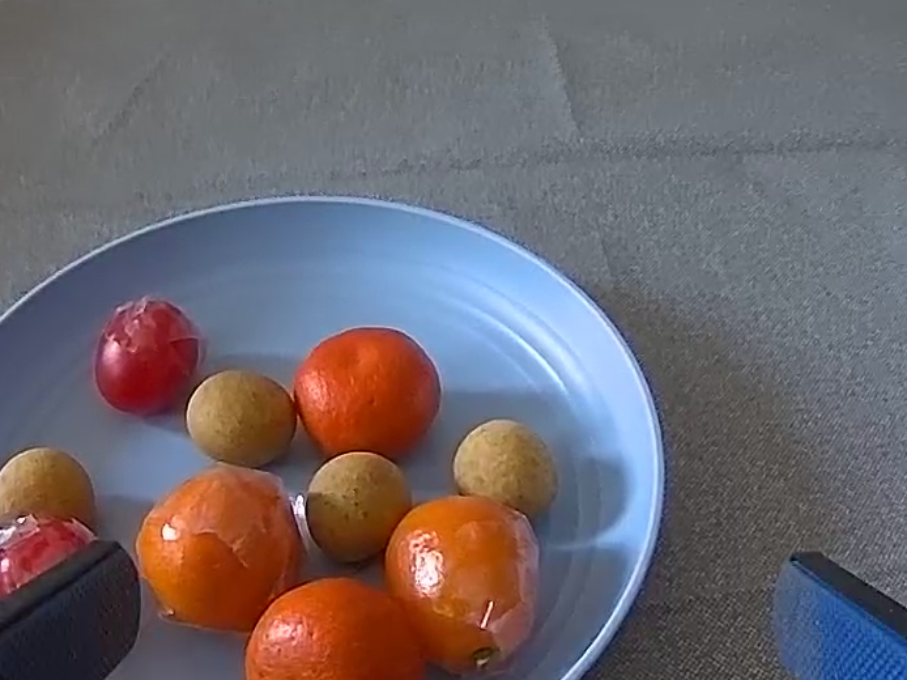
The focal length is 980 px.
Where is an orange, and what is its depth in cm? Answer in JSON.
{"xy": [332, 661], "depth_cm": 18.7}
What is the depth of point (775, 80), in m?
0.408
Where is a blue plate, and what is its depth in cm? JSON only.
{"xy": [267, 277], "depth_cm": 30.7}
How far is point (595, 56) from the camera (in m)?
0.421
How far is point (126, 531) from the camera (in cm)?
24.7
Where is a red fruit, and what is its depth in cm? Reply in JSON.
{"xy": [150, 348], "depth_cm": 26.6}
